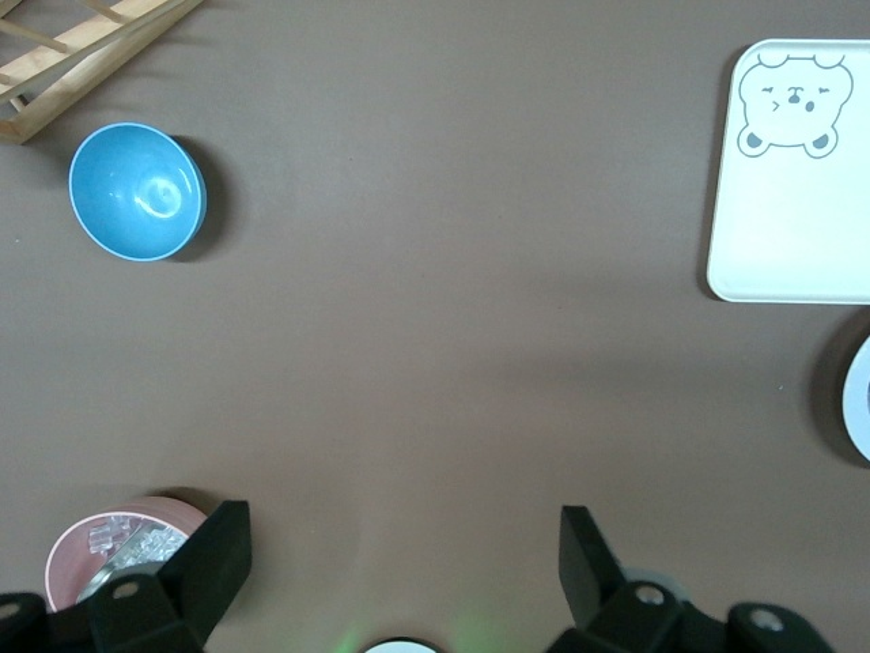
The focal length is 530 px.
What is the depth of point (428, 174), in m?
0.568
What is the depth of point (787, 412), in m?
0.618
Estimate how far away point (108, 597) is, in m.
0.104
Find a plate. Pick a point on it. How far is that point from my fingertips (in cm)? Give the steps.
Where the fingertips would meet: at (406, 531), depth ≈ 16.4 cm
Plate: at (790, 241), depth ≈ 57.3 cm
Ahead = object depth − fingertip depth = 57.3 − 16.4 = 40.9 cm
Right of the fingertips ≈ 39.6 cm
Down from the fingertips ≈ -16.2 cm
Distance = √(ahead² + right² + down²) = √(40.9² + 39.6² + (-16.2)²) = 59.2 cm
